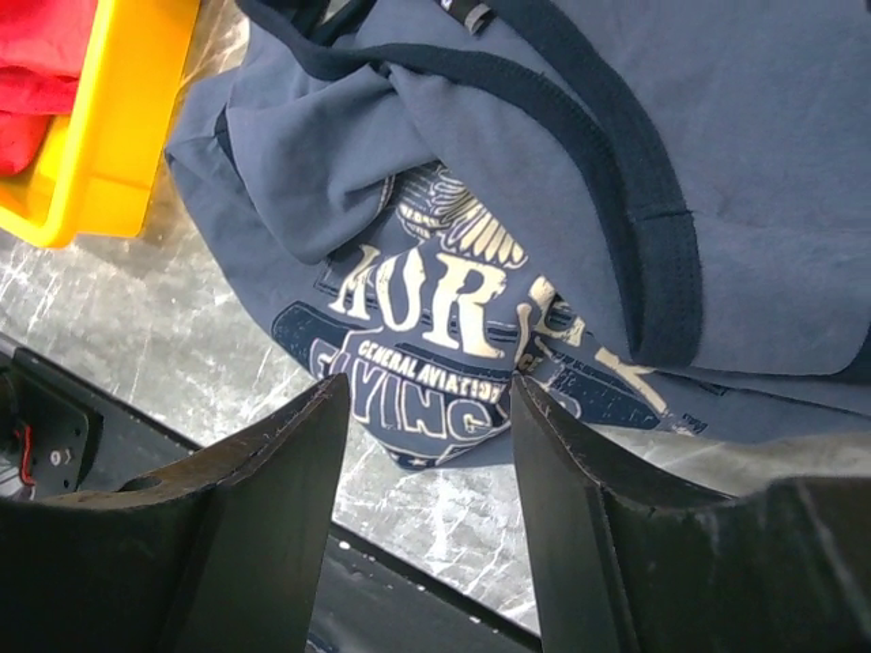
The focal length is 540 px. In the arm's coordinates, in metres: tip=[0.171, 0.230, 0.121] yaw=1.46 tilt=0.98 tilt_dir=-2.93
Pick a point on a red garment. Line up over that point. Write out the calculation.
Red garment: at (44, 33)
Where the gripper would land: (489, 378)
Gap right in the image ≈ -0.306 m
Gap up in the image ≈ 0.210 m
Image right, in the arm's axes = (cos(yaw), sin(yaw)) = (cos(1.46), sin(1.46)) = (0.111, 0.994)
Image up, in the arm's axes = (-sin(yaw), cos(yaw)) = (-0.994, 0.111)
Move = gap right × image right + gap up × image up = -0.306 × (0.111, 0.994) + 0.210 × (-0.994, 0.111) = (-0.243, -0.281) m
Goal = tip + move = (0.171, 0.230) + (-0.243, -0.281) = (-0.072, -0.051) m
Length of the move = √((-0.243)² + (-0.281)²) = 0.371 m
Already lined up (within 0.02 m)? 0.371 ≥ 0.02, so no
